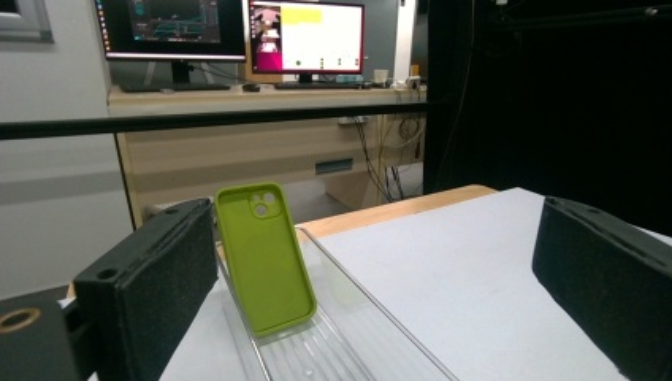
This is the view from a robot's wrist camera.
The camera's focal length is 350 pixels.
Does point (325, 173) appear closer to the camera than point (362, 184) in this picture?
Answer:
Yep
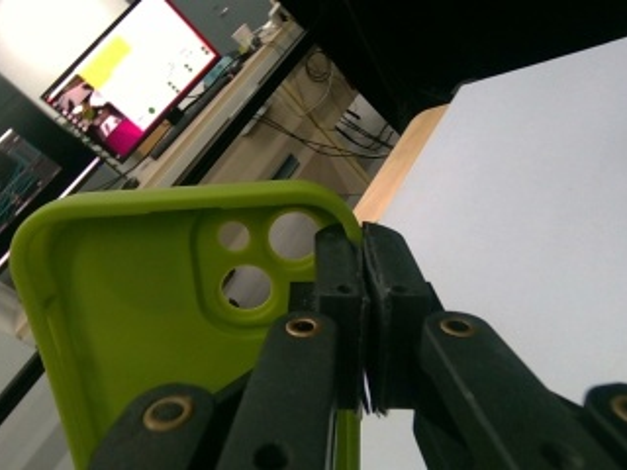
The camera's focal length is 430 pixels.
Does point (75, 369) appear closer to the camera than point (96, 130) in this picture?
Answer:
Yep
